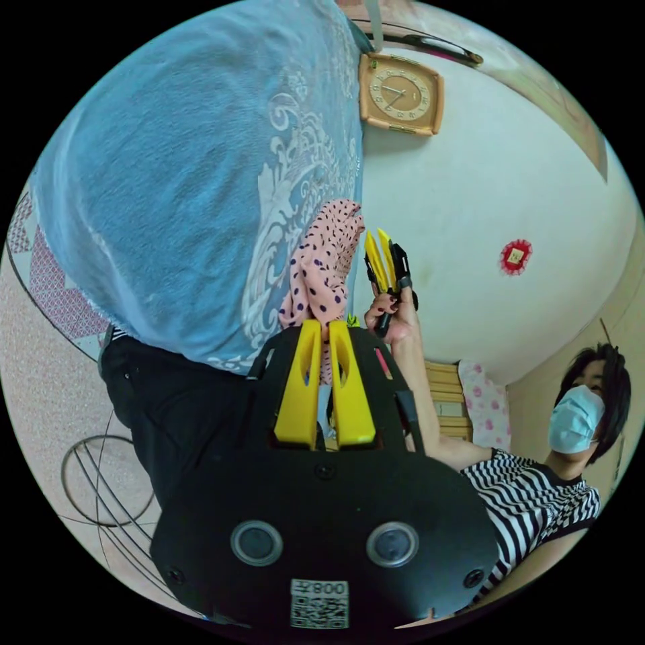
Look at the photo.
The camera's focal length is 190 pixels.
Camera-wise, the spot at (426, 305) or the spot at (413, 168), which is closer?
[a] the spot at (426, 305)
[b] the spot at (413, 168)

b

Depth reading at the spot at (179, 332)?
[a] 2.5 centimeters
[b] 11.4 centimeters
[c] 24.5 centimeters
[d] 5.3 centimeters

b

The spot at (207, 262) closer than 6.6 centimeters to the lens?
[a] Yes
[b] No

b

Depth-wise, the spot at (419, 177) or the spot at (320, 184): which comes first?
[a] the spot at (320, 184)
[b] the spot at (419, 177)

a

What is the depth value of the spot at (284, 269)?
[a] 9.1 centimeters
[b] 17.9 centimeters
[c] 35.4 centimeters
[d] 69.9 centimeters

b

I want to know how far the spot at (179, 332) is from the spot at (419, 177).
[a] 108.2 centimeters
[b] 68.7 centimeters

a

